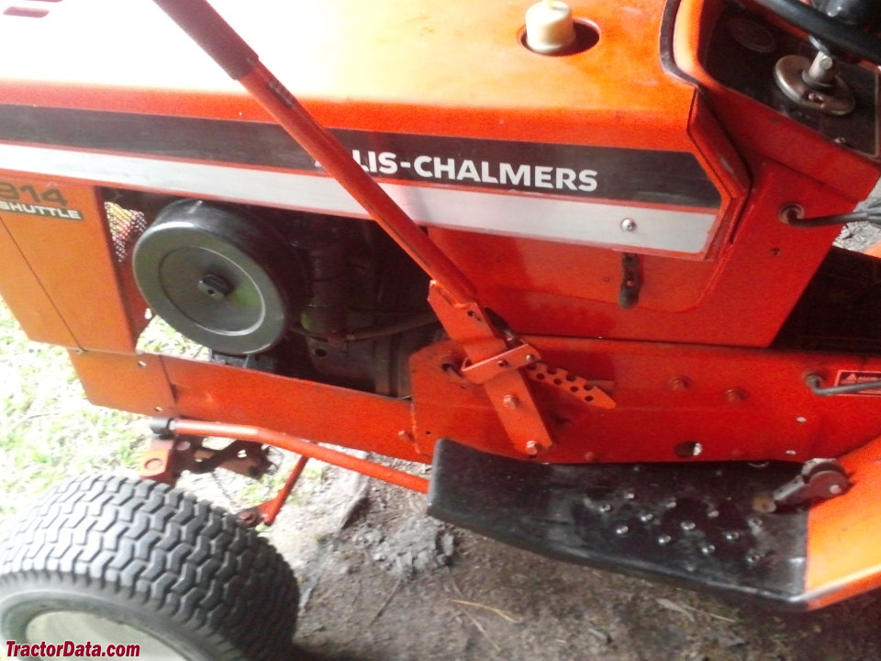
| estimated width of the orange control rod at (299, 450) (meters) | 0.02 |
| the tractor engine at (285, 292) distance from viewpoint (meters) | 1.31 |
